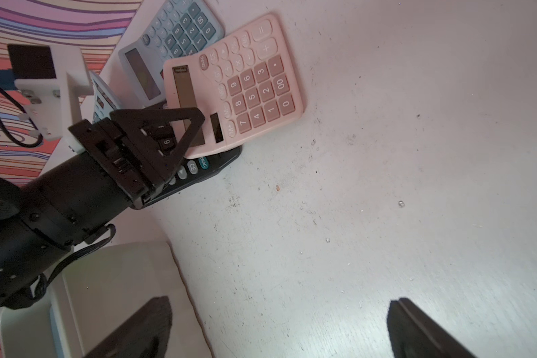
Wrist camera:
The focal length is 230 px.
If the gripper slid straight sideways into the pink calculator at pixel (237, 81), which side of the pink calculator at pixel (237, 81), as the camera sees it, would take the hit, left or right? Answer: Right.
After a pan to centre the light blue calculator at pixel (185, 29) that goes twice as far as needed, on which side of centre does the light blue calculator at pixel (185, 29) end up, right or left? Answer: Right.
